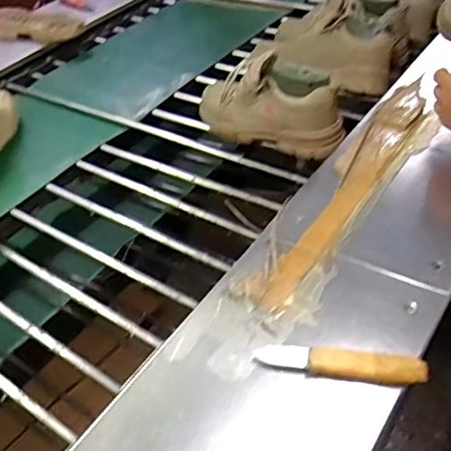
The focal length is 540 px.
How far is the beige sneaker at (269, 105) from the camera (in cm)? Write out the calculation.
Edge pixels: (209, 85), (325, 158)
Real span parallel to the image plane: about 22.3 cm
Span in pixels = sqrt((325 - 209)^2 + (158 - 85)^2) = 137 px
Distance from the camera = focal length * real span / span in pixels = 540 * 22.3 / 137 = 87.9 cm
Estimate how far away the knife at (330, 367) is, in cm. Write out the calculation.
Edge pixels: (253, 353), (429, 373)
Real span parallel to the image plane: about 17.5 cm
Span in pixels = sqrt((429 - 253)^2 + (373 - 353)^2) = 177 px
Distance from the camera = focal length * real span / span in pixels = 540 * 17.5 / 177 = 53.4 cm
